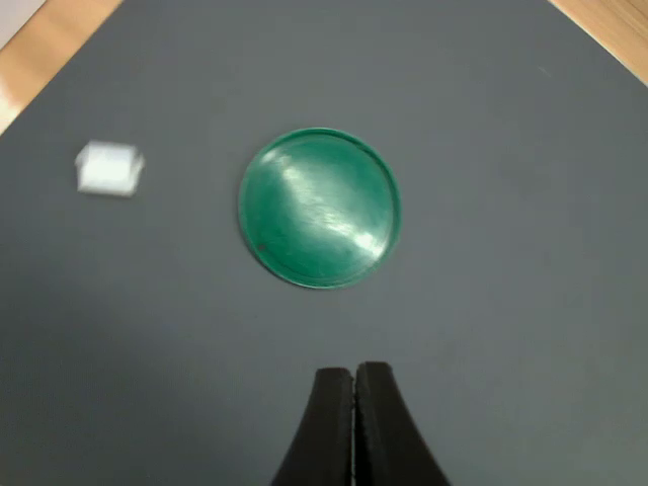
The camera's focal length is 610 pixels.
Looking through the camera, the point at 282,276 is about 33 centimetres away.
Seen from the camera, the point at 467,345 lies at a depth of 34 centimetres.
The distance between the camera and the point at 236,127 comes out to 34 centimetres.
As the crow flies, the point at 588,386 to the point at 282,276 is 18 centimetres.
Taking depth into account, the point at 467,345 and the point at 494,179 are 10 centimetres apart.
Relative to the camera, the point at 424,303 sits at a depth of 34 centimetres.
